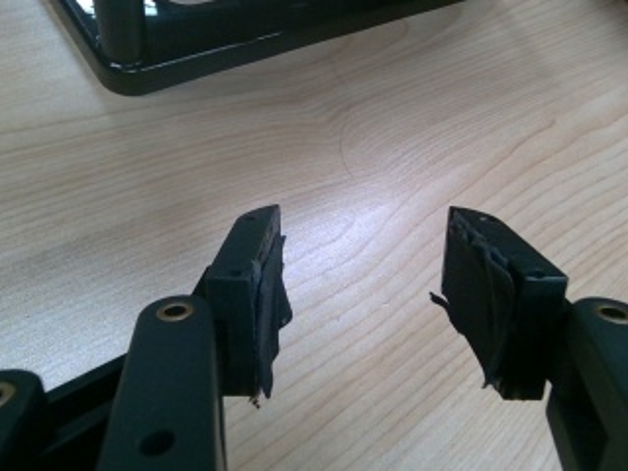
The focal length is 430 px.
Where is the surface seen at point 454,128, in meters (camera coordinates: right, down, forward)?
(0.073, -0.056, 0.219)

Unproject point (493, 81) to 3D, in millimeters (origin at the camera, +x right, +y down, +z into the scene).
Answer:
(105, -90, 246)

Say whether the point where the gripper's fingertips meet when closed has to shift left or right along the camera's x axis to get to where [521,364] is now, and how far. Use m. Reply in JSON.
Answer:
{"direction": "right", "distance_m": 0.025}

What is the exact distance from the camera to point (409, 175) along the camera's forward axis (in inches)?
7.74

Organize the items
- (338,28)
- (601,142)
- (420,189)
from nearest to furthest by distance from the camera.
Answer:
(420,189) < (338,28) < (601,142)

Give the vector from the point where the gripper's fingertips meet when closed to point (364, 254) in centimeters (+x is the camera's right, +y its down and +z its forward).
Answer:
(0.8, 0.1, 6.0)

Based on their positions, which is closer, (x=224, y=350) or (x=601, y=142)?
(x=224, y=350)

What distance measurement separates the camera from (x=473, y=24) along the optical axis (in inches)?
10.47

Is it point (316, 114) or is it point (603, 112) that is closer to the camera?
point (316, 114)

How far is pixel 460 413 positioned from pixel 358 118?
0.134 m

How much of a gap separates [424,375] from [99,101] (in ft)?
0.539

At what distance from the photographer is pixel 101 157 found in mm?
157

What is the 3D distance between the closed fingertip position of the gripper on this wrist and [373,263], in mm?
60

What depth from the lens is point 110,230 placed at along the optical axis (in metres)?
0.147

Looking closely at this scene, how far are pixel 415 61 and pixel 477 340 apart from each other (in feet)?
0.619

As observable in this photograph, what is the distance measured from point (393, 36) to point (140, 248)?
0.592ft

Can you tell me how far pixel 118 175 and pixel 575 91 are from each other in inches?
10.77

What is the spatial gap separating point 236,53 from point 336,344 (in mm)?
133

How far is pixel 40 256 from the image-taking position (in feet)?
0.451

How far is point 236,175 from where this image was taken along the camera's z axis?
171 millimetres

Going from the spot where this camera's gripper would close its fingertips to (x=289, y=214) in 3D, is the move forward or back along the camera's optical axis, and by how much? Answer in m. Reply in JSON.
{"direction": "forward", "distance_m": 0.058}

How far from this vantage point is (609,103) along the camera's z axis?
0.273m

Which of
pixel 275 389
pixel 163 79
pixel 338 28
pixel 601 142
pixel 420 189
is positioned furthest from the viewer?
pixel 601 142

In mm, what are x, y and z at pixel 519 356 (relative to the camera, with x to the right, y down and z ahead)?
(37, 22, 75)

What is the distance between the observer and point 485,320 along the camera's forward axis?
83 millimetres

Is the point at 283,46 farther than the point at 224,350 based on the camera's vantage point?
Yes

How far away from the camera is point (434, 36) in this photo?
24.8 cm
